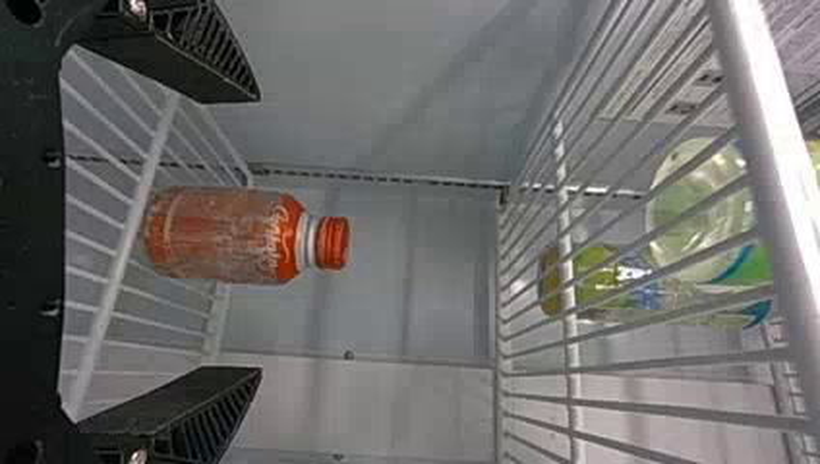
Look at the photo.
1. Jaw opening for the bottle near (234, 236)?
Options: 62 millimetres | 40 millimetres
62 millimetres
